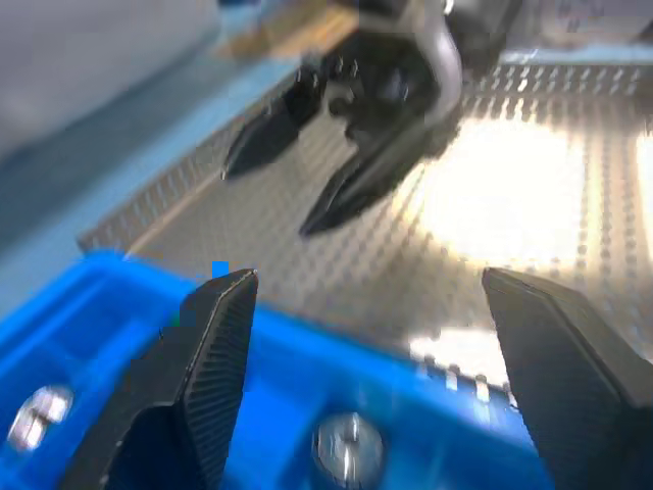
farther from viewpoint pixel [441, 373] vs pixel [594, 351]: Pixel [441, 373].
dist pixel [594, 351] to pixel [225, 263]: 0.276 m.
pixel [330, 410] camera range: 0.191 m.
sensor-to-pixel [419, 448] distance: 0.174 m.
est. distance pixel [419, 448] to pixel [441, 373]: 0.051 m.
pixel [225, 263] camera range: 0.312 m.
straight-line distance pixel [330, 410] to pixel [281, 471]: 0.036 m.
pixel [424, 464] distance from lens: 0.175 m.
